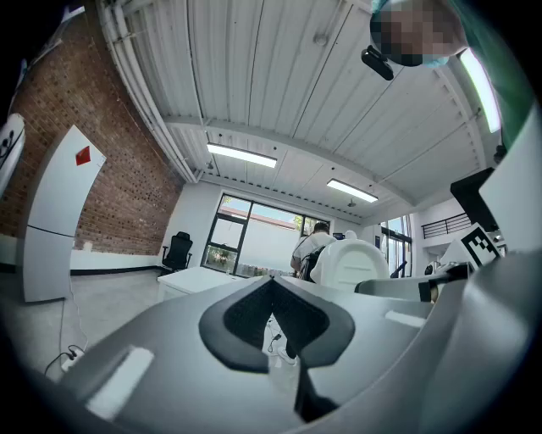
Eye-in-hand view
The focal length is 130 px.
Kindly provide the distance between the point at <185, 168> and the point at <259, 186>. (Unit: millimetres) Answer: 1902 mm.
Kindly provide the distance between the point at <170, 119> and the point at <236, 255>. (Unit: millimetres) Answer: 3340 mm.
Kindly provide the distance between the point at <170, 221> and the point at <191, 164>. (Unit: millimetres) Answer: 1640 mm.
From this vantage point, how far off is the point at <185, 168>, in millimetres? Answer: 2479 mm.
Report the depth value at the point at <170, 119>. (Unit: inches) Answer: 60.3 in.
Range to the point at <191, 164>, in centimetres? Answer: 296.1 cm.
